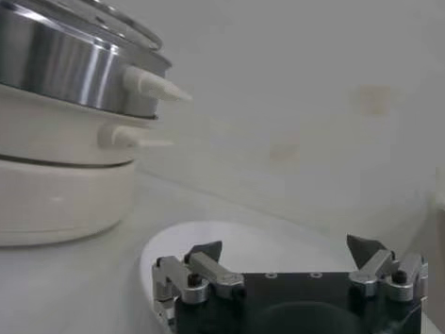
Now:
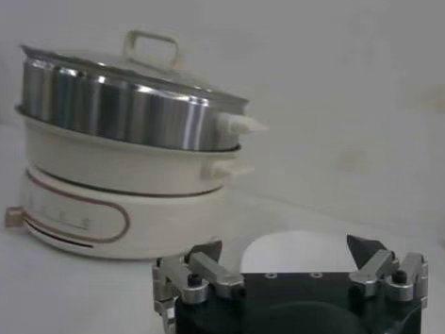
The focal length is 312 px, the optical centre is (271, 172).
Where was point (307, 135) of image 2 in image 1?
[239, 123]
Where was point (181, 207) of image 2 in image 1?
[67, 179]
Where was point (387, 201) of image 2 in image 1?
[316, 198]
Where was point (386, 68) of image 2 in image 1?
[324, 62]
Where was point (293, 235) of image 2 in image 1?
[214, 226]
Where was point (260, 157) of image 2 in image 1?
[185, 142]
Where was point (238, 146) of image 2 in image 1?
[155, 117]
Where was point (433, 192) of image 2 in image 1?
[360, 192]
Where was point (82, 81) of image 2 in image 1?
out of view
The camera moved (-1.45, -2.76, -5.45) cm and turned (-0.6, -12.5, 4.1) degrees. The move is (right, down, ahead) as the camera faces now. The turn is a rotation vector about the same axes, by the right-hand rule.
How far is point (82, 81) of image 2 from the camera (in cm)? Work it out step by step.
Same point in image 1: out of view, so can't triangulate
Estimated depth ~ 30.8 cm
